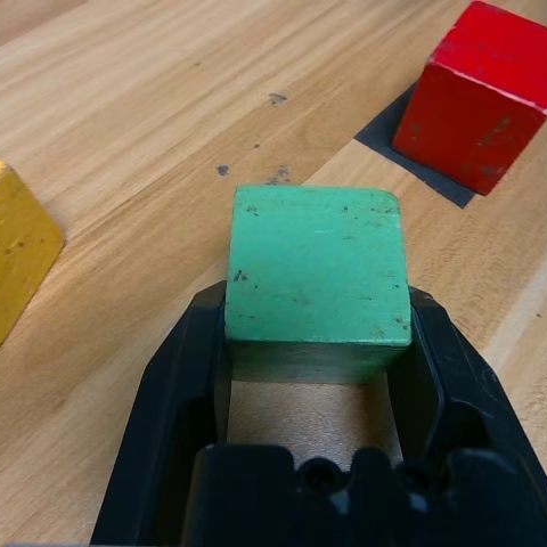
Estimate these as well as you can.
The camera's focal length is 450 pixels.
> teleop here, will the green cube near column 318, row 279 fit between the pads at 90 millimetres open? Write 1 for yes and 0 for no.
1
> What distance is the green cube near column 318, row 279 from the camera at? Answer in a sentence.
Its depth is about 94 millimetres.
